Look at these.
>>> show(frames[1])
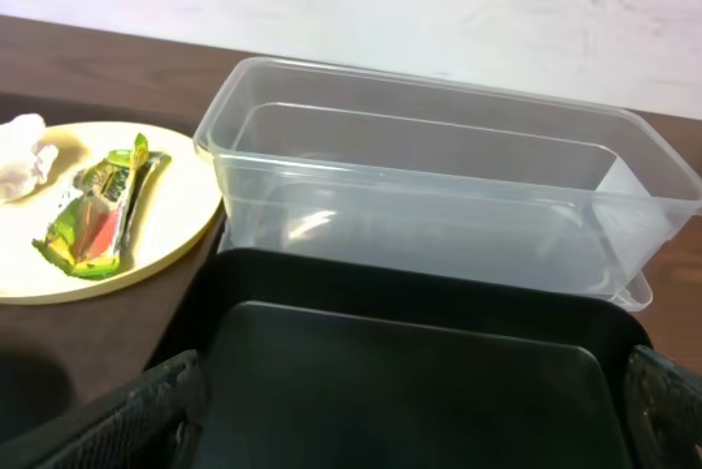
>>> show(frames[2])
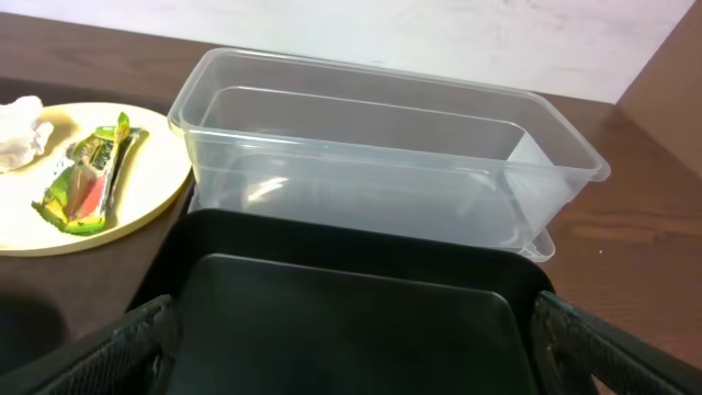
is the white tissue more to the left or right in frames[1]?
left
